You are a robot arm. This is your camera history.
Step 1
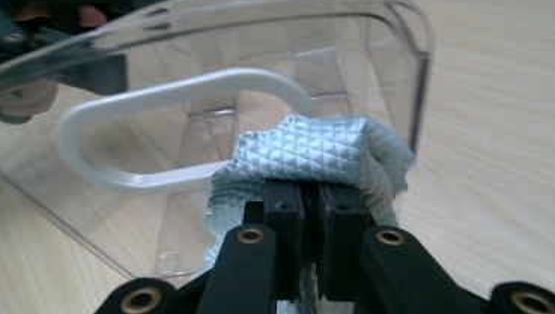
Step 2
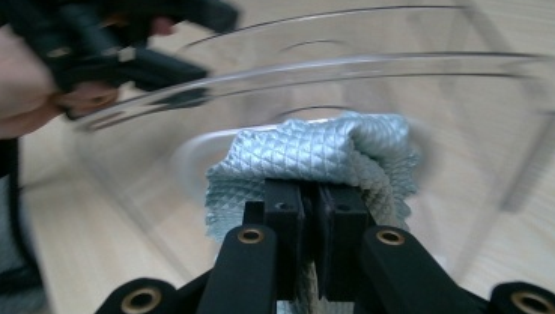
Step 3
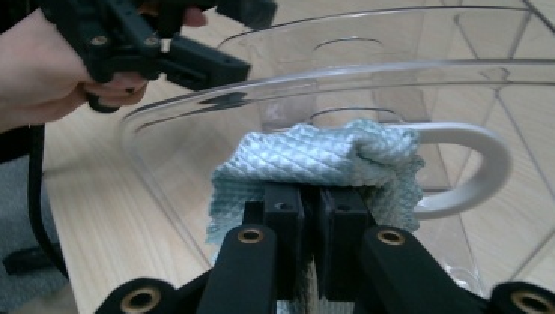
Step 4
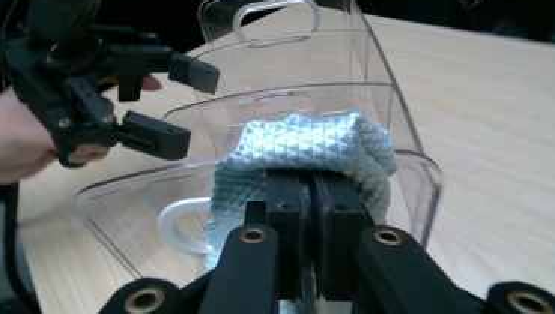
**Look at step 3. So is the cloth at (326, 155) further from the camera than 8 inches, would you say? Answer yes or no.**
No

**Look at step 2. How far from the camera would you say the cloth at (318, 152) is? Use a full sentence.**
The cloth at (318, 152) has a depth from the camera of 3.4 inches.

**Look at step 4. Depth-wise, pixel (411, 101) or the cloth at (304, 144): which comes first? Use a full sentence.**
Comparing pixel (411, 101) and the cloth at (304, 144), the smaller distance from the camera belongs to the cloth at (304, 144).

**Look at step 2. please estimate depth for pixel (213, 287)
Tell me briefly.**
The z-distance from the camera to pixel (213, 287) is 2.1 inches.

